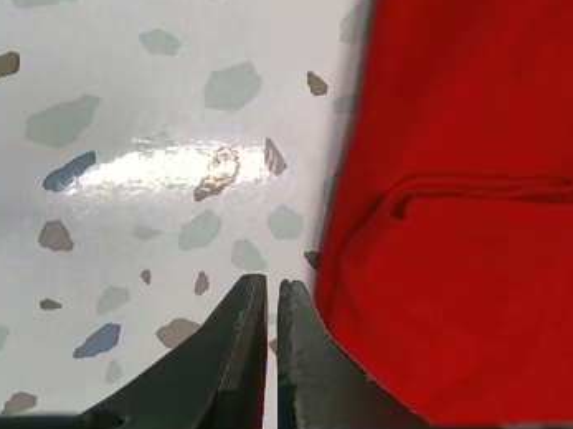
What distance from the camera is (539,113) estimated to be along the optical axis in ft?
0.838

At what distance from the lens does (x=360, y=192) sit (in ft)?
0.748

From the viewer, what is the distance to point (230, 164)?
0.207m

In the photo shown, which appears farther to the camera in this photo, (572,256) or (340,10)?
(572,256)

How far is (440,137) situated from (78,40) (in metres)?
0.129

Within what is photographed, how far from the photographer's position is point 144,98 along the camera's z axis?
18.5 centimetres

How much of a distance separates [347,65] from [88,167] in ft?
0.297

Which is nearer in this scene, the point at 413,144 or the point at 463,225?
the point at 413,144

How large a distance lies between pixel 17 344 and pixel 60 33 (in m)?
0.092

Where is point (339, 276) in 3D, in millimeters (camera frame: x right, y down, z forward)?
(20, 23, 238)

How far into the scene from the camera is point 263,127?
0.208 metres

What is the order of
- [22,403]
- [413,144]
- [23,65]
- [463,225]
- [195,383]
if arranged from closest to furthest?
[195,383] → [23,65] → [22,403] → [413,144] → [463,225]

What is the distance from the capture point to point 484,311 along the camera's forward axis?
28.0cm

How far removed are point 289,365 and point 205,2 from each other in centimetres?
12.5

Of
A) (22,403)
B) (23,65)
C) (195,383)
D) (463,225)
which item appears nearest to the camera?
(195,383)

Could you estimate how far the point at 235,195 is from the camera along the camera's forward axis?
212mm

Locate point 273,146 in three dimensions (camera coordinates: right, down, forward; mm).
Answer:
(-4, -23, 212)

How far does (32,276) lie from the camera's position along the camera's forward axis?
0.189m

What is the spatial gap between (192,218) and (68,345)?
0.054 meters

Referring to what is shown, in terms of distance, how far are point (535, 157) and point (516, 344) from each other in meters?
0.093

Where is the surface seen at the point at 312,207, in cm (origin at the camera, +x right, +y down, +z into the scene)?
(0.9, -0.3, 22.9)

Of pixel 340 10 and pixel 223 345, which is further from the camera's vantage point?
pixel 340 10

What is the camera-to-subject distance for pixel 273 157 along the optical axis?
214 mm
